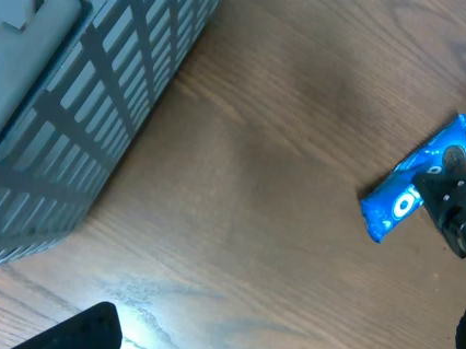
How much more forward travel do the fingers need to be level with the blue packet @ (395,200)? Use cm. 29.0 cm from the fingertips.
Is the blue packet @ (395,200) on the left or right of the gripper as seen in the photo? I'd say right.
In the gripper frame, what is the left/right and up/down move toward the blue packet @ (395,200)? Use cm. It's 12.3 cm right and 10.8 cm down in the gripper's frame.
